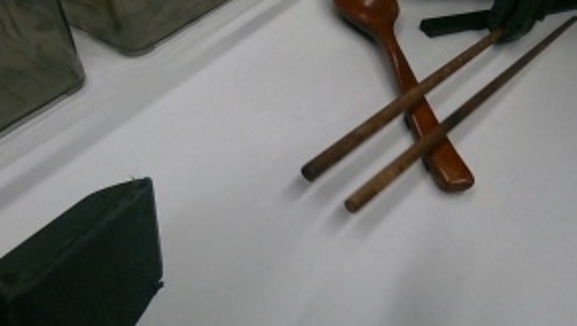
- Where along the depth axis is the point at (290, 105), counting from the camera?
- 9 in
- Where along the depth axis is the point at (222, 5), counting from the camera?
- 11 in
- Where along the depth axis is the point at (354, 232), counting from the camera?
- 7 in
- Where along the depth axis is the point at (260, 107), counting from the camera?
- 8 in
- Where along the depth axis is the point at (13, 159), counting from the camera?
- 7 in
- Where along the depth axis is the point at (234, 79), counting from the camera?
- 9 in
